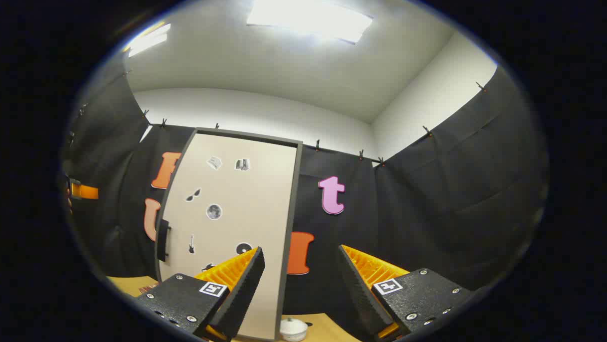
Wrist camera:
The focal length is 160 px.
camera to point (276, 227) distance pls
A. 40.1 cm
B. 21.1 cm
A
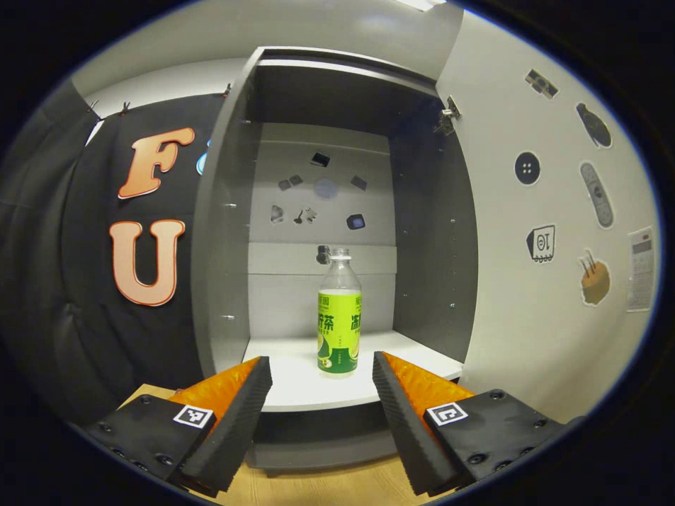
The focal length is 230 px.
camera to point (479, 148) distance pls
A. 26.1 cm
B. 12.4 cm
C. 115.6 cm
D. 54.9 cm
A
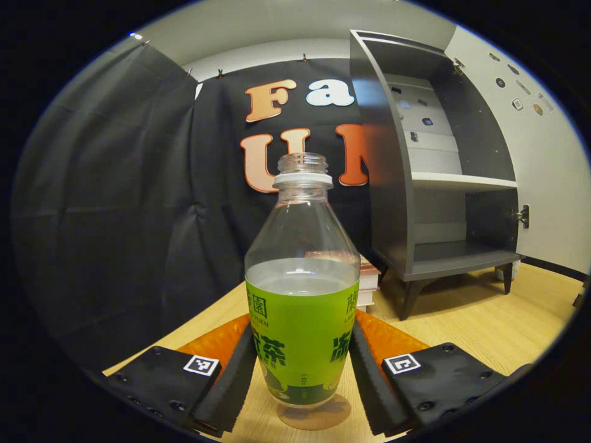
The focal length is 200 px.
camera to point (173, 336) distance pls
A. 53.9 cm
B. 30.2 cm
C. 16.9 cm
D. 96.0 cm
B
